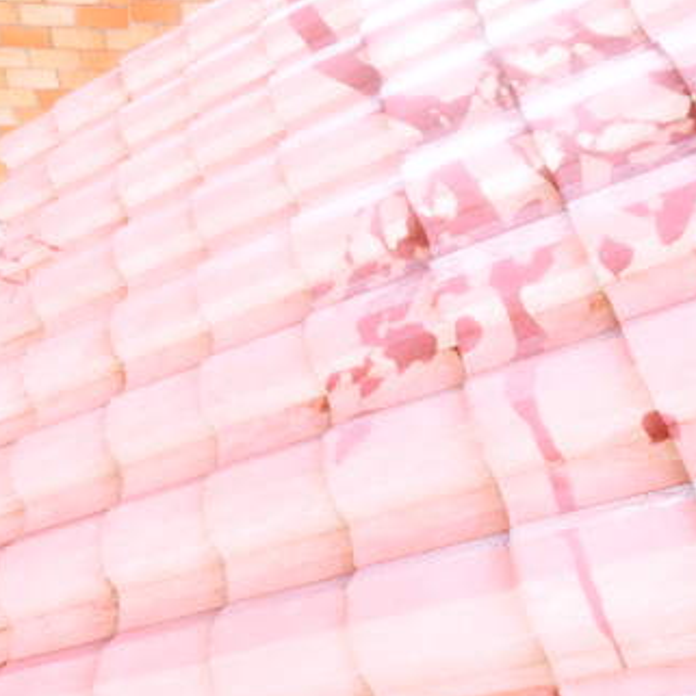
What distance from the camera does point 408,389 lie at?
189 centimetres

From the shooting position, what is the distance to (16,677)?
1993 millimetres

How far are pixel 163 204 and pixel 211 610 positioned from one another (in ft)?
5.20

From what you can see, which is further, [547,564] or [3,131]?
[3,131]

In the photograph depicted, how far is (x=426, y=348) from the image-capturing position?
1901 millimetres

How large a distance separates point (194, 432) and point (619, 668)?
1.29 m

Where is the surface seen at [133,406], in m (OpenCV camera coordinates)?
(-0.70, 0.19, 2.21)

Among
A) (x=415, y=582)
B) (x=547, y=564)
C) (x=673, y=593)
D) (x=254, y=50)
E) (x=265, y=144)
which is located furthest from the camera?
(x=254, y=50)

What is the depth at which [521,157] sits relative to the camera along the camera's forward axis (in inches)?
77.3

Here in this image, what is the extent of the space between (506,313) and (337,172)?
85 centimetres

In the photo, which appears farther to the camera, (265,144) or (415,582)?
(265,144)

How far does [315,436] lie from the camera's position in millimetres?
1955

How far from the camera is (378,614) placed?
5.20 feet

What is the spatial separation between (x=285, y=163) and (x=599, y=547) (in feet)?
5.11

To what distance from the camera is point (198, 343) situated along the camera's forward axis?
7.64 ft

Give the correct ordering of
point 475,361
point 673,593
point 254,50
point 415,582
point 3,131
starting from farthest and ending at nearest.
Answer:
point 3,131
point 254,50
point 475,361
point 415,582
point 673,593

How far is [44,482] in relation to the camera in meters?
2.31

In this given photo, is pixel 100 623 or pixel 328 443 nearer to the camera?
pixel 328 443

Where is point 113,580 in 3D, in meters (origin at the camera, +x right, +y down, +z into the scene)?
(-0.69, 0.67, 2.00)

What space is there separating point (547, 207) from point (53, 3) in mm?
2521

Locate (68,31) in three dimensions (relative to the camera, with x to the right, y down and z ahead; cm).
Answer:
(-135, -152, 319)

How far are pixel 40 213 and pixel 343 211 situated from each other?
5.82 ft

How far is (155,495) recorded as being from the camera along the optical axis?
81.2 inches
